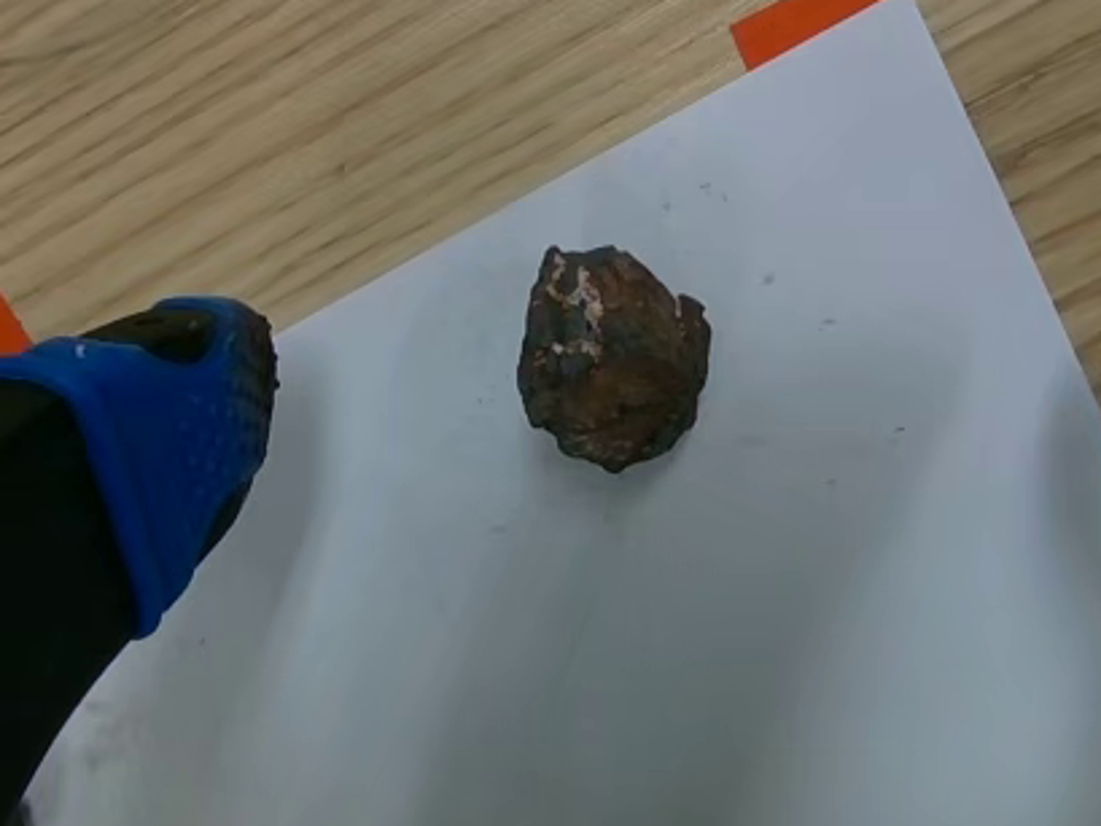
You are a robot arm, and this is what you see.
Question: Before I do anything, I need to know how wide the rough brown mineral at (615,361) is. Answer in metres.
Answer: around 0.022 metres

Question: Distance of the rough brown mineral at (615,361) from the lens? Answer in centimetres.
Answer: around 11.6 centimetres

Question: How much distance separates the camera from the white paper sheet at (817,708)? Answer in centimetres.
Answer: around 14.6 centimetres

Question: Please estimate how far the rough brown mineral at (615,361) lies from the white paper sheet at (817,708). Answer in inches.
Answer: around 2.5 inches

